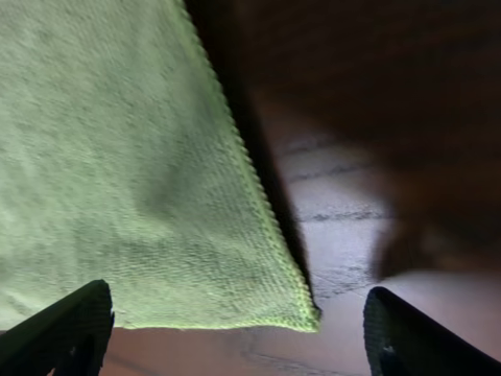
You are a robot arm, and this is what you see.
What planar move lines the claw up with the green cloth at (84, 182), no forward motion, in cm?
6.1cm to the left, then 1.7cm up.
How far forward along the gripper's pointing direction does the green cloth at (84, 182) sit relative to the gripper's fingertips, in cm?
Approx. 5.0cm.
